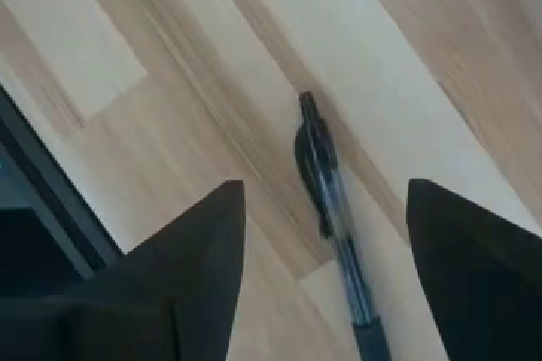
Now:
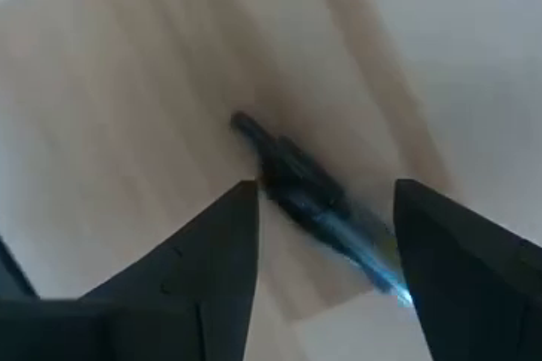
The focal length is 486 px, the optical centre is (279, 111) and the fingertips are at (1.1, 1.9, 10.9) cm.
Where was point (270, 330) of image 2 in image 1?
[286, 286]
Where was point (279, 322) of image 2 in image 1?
[291, 279]
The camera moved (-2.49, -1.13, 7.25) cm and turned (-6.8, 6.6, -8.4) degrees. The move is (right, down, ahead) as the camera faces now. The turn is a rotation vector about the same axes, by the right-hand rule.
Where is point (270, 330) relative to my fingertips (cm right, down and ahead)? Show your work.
Match in image 1: (286, 286)
Lens distortion: small
Corrected for the turn = (286, 286) rotated by (6.8, -6.6, 8.4) degrees = (210, 220)
Parallax in y = 220 - 330 = -110 px
Pixels from centre = 220 - 111 = 109 px
Depth = (focal length * move down - pixels from centre * move ahead) / parallax = (486 * (-1.13) - 109 * 7.25) / (-110) = (-549.18 - 790.25) / (-110) = -1339.43 / (-110) = 12.2 cm
Right of the camera = (x - centre x) * depth / focal length = (270 - 279) * 12.2 / 486 = -0.2 cm
Down from the camera = (y - centre y) * depth / focal length = (330 - 111) * 12.2 / 486 = 5.5 cm
From the fingertips = (right, down, depth) - fingertips = (-0.2, 5.5, 12.2) - (1.1, 1.9, 10.9) = (-1.3, 3.6, 1.3) cm
Between the fingers? no
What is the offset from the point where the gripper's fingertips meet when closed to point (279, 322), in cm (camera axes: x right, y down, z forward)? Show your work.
Match in image 1: (291, 279)
Lens distortion: small
Corrected for the turn = (291, 279) rotated by (6.8, -6.6, 8.4) degrees = (216, 214)
Parallax in y = 214 - 322 = -108 px
Pixels from centre = 214 - 111 = 103 px
Depth = (focal length * move down - pixels from centre * move ahead) / parallax = (486 * (-1.13) - 103 * 7.25) / (-108) = (-549.18 - 746.75) / (-108) = -1295.93 / (-108) = 12.0 cm
Right of the camera = (x - centre x) * depth / focal length = (279 - 279) * 12.0 / 486 = 0.0 cm
Down from the camera = (y - centre y) * depth / focal length = (322 - 111) * 12.0 / 486 = 5.2 cm
From the fingertips = (right, down, depth) - fingertips = (0.0, 5.2, 12.0) - (1.1, 1.9, 10.9) = (-1.1, 3.3, 1.1) cm
Between the fingers? no
